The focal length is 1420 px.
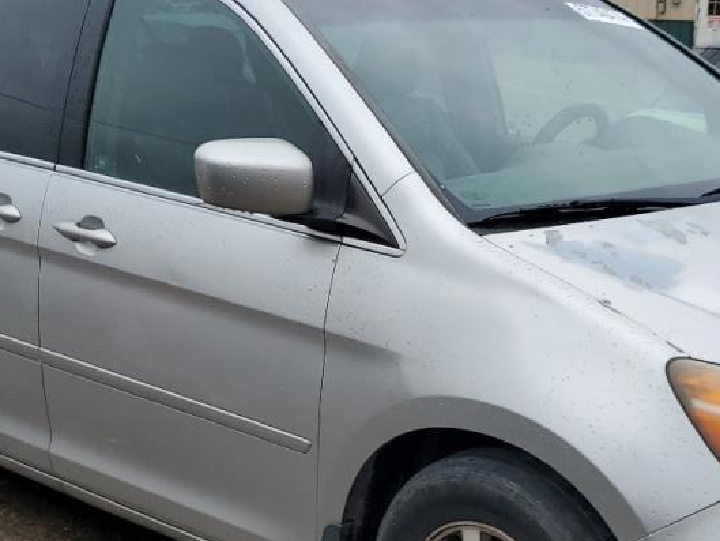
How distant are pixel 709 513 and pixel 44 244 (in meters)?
2.07

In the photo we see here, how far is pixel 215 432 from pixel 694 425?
4.32 ft

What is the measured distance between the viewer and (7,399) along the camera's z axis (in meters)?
4.13

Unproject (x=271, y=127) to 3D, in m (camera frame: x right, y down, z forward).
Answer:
(-0.21, -0.34, 3.45)

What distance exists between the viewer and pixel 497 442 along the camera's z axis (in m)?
2.91

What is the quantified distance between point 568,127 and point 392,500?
1.12m

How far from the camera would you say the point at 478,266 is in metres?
2.95

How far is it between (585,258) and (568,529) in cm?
58

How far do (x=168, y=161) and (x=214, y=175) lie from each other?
54 cm

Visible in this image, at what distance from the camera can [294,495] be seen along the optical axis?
3.31m

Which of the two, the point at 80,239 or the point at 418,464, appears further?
the point at 80,239

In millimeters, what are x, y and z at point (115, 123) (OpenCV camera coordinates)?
(-652, -391, 3830)

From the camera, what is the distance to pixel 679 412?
8.55 ft

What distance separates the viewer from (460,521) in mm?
2903

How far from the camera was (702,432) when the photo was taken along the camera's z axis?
2.58 metres

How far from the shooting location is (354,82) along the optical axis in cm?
336

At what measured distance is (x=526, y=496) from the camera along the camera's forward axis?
9.07ft

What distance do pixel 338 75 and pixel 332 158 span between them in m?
0.22

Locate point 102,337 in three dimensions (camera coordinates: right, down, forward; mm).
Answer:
(-670, 175, 3723)
